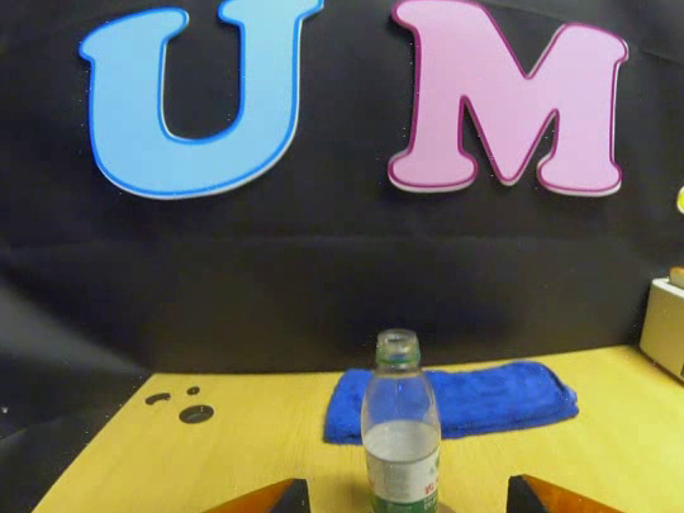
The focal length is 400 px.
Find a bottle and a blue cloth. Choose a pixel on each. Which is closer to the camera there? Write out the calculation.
Bottle: pixel (398, 402), depth ≈ 27.1 cm
Blue cloth: pixel (499, 398), depth ≈ 52.5 cm
Comparison: 27.1 < 52.5
Closer to the camera: bottle
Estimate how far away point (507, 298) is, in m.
0.60
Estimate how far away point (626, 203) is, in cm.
55.4
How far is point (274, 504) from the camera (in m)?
0.13
